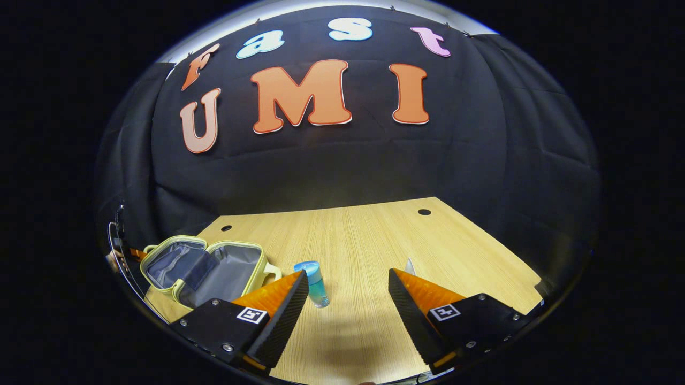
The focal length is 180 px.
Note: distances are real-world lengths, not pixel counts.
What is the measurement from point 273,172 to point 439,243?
24.60 inches

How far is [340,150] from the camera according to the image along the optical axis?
1.935ft

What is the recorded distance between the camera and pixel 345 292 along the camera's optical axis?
0.994ft

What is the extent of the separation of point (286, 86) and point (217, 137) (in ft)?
1.130

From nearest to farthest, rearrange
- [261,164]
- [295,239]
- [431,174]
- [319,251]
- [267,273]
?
[267,273] → [319,251] → [295,239] → [261,164] → [431,174]

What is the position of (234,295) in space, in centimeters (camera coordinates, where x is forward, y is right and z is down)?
(26.0, -23.9, 24.4)

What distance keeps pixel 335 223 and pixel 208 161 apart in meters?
0.604

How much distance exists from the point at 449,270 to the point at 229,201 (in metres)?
0.851

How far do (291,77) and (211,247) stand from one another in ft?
2.168

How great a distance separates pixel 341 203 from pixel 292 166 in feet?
0.854

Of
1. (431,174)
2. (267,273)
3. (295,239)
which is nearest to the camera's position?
(267,273)

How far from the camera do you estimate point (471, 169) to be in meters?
0.646

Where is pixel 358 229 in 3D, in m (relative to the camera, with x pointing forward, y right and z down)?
(0.540, 0.052, 0.115)

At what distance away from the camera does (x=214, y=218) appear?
68.4 cm

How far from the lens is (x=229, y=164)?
0.566 metres

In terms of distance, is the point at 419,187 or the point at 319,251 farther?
the point at 419,187

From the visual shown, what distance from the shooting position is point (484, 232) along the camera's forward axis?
0.409 meters

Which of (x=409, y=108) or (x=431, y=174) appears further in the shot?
(x=431, y=174)

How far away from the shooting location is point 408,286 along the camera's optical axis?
4.19 inches

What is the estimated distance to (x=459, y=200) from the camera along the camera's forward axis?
2.435ft

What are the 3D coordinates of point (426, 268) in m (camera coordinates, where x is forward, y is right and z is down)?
(0.334, 0.195, 0.187)

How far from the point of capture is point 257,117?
19.23 inches

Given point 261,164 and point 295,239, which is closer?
point 295,239
